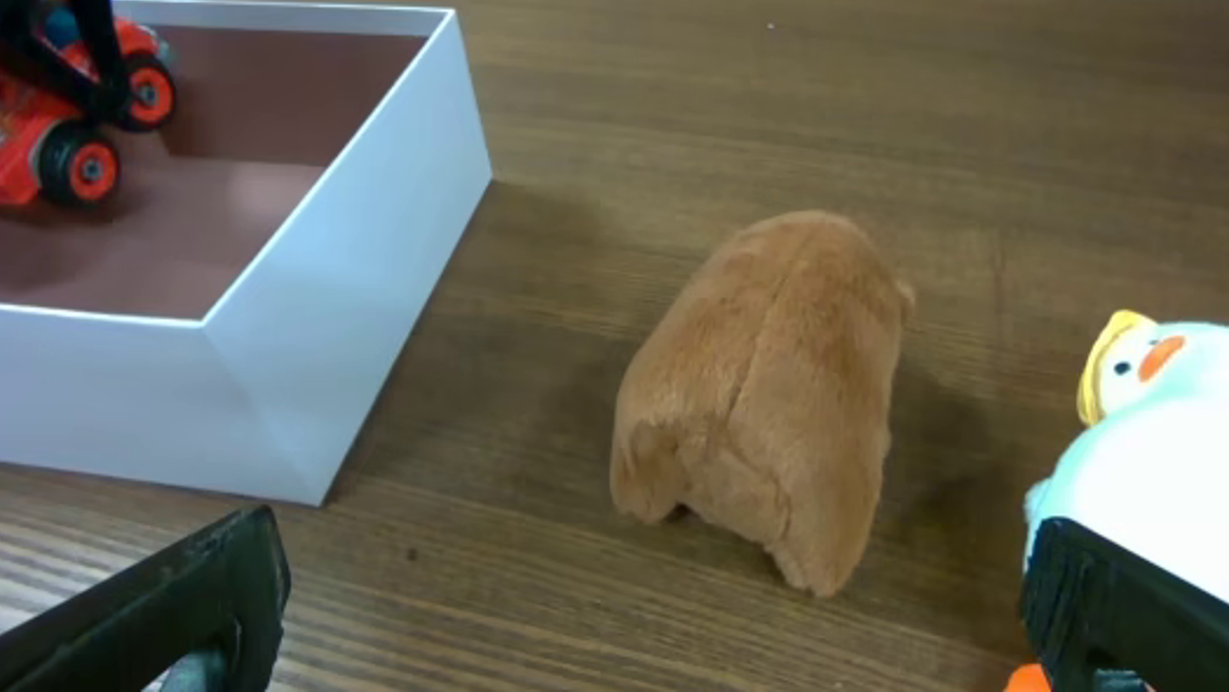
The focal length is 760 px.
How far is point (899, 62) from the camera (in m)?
0.473
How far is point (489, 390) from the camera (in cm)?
29.3
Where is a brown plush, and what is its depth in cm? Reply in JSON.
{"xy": [751, 430], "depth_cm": 19.6}
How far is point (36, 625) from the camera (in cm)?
6.4
